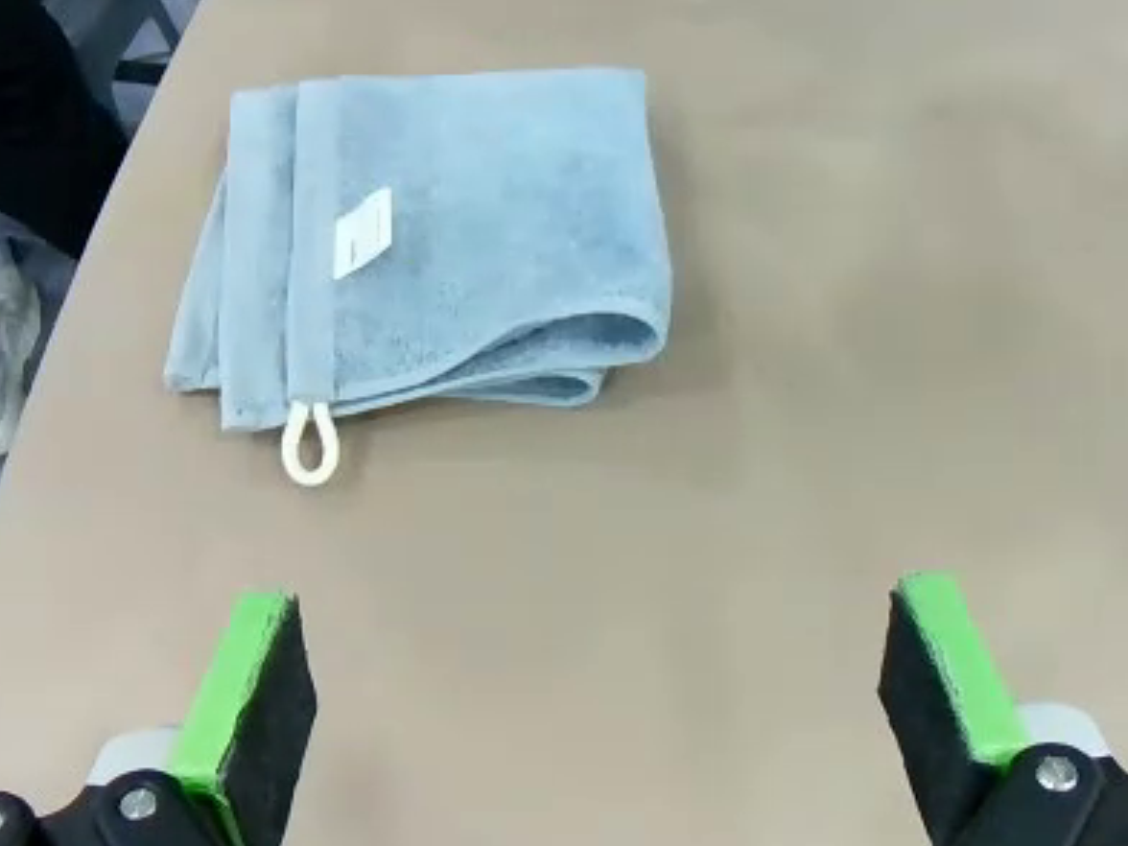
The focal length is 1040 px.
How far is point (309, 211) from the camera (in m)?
0.45
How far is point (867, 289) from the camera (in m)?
0.45
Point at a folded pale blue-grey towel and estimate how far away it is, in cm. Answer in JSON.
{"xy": [444, 234], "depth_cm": 44.8}
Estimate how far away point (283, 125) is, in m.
0.48
